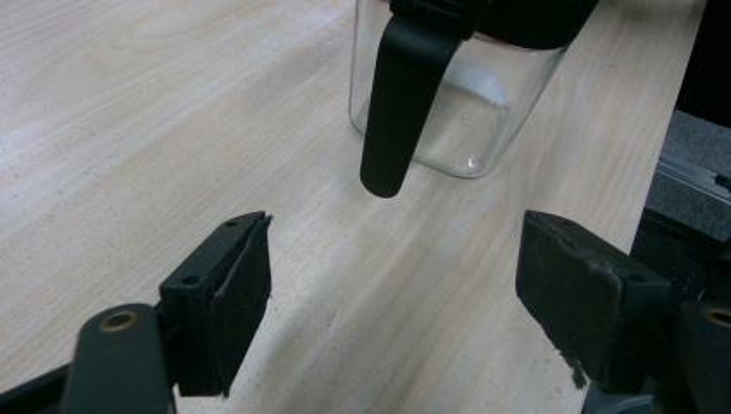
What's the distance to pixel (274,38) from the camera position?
21.0 centimetres
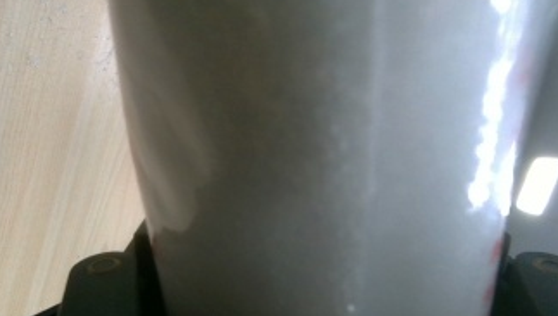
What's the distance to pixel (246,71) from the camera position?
5.1 centimetres
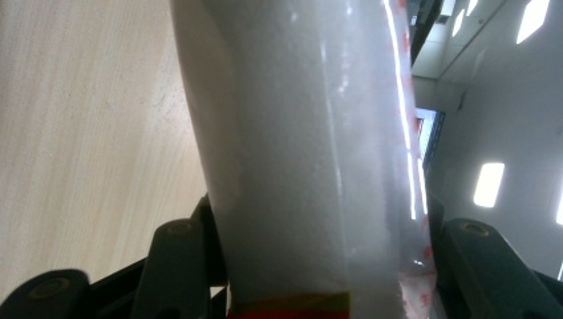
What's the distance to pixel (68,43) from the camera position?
16.0 centimetres
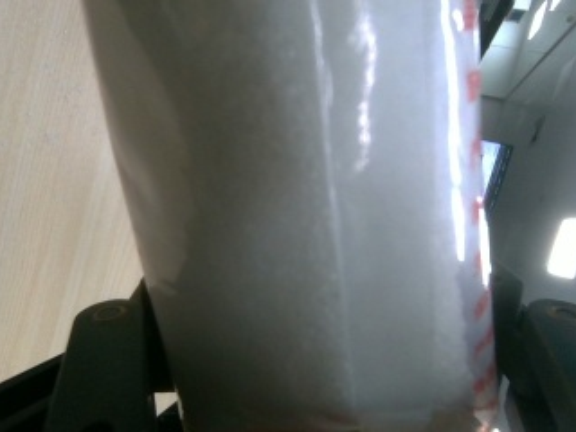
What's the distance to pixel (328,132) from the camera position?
5.8 centimetres
